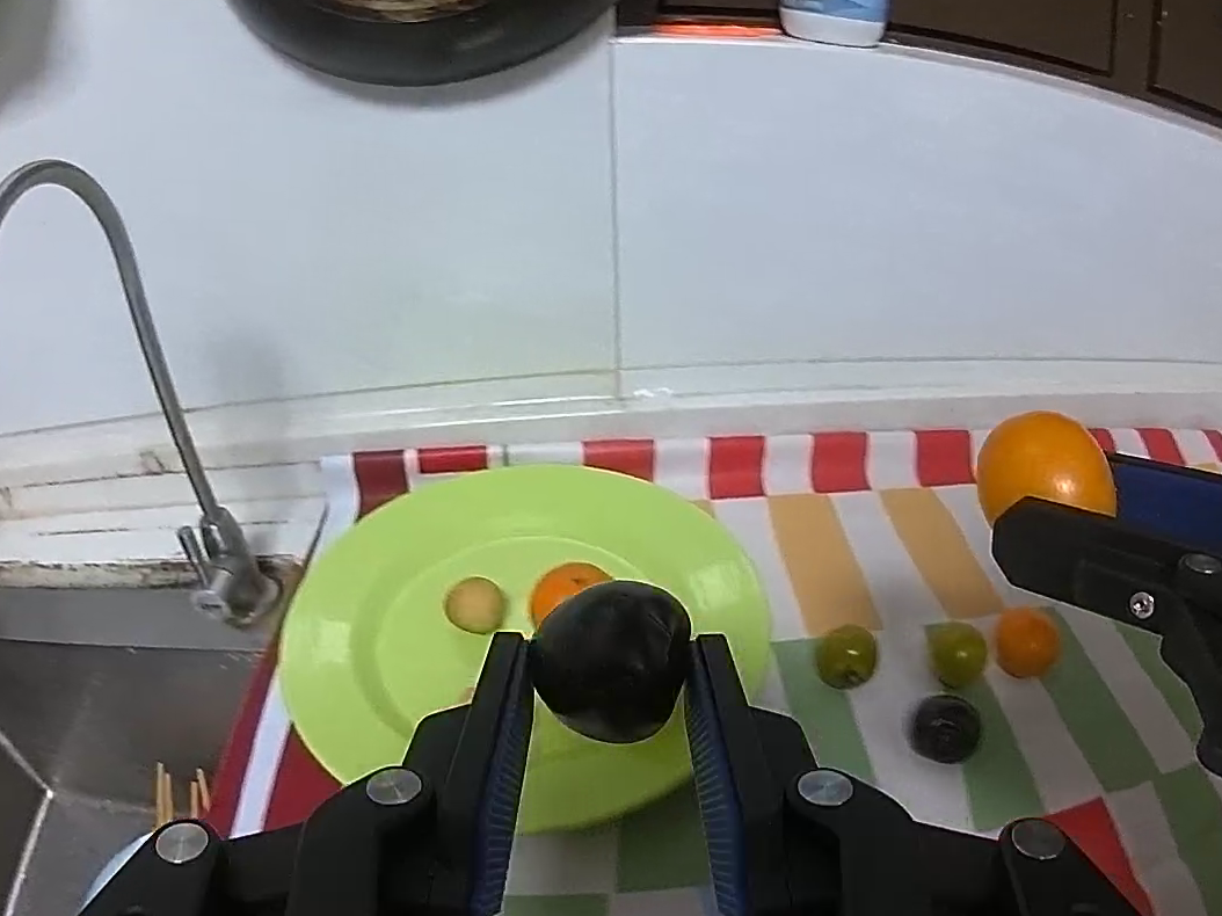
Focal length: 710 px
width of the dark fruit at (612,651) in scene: 2.6 cm
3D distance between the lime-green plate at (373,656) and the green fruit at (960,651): 25.9 cm
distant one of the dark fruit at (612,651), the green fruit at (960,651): the green fruit
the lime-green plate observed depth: 30.1 cm
